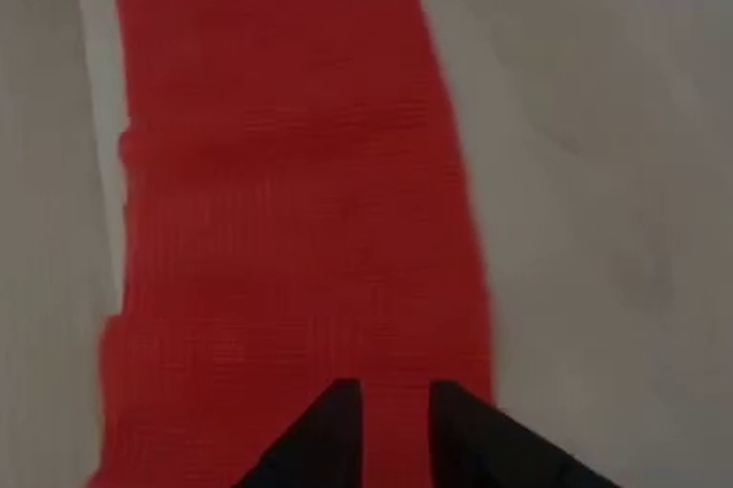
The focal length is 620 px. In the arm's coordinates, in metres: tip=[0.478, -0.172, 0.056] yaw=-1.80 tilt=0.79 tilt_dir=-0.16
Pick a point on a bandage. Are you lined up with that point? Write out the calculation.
Bandage: pixel (289, 236)
Where the gripper would land if lowered straight down: (398, 448)
Gap right in the picture: about -0.026 m
Gap up in the picture: about 0.055 m
Picture right, in the arm's axes = (cos(yaw), sin(yaw)) = (cos(-1.80), sin(-1.80)) = (-0.227, -0.974)
Picture up, in the arm's axes = (-sin(yaw), cos(yaw)) = (0.974, -0.227)
Move = gap right * picture right + gap up * picture up = -0.026 * (-0.227, -0.974) + 0.055 * (0.974, -0.227) = (0.059, 0.013) m
Target = tip + move = (0.478, -0.172) + (0.059, 0.013) = (0.537, -0.159) m
Distance to move = sqrt(0.059^2 + 0.013^2) = 0.060 m
Lined up (within 0.02 m)? 0.060 >= 0.02, so no
